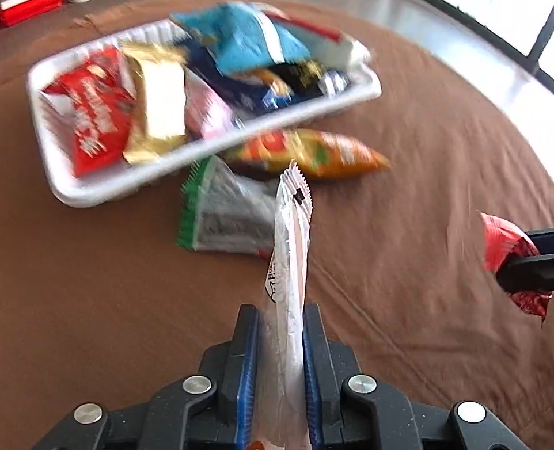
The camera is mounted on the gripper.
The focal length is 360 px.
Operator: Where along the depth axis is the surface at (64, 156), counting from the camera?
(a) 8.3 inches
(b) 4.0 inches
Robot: a
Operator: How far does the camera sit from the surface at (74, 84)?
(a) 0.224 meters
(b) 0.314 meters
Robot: a
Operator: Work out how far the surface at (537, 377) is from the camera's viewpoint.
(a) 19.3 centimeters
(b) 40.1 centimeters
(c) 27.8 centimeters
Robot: a
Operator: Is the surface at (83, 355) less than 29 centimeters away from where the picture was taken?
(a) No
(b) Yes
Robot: b
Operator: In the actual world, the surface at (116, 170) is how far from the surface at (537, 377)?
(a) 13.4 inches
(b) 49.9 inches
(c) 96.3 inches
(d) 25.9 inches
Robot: a
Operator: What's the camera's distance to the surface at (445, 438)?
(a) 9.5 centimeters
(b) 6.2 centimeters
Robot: b
